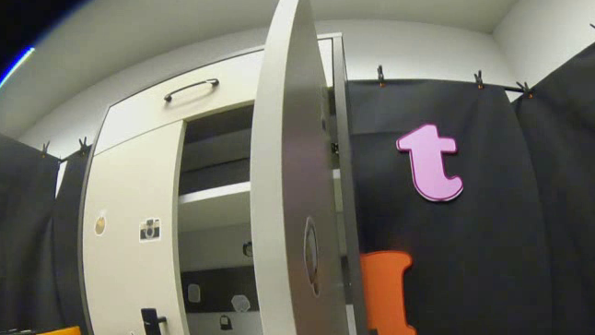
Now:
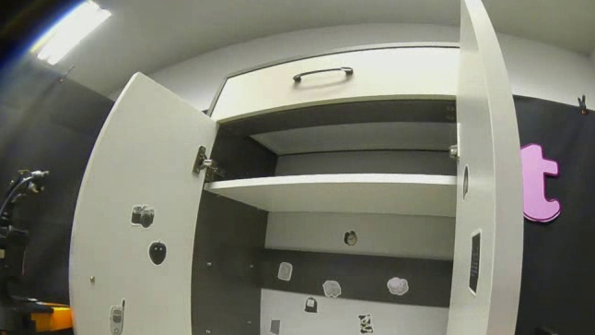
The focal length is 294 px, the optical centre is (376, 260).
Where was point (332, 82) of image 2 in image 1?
[199, 96]
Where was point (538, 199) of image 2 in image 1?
[437, 179]
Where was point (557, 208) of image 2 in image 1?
[459, 184]
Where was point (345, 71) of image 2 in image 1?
[211, 83]
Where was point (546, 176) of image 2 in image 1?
[444, 154]
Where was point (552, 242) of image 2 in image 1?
[459, 220]
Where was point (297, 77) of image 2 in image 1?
[168, 96]
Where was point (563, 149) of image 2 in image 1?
[461, 126]
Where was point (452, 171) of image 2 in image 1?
[333, 164]
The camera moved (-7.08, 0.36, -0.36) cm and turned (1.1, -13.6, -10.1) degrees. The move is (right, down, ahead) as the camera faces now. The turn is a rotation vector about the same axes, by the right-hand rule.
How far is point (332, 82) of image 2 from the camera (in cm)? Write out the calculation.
Match in image 1: (199, 96)
Lens distortion: too large to triangulate
Depth by eye ~ 41.9 cm
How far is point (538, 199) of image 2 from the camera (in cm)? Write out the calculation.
Match in image 1: (437, 179)
Lens distortion: too large to triangulate
Depth by eye ~ 79.0 cm
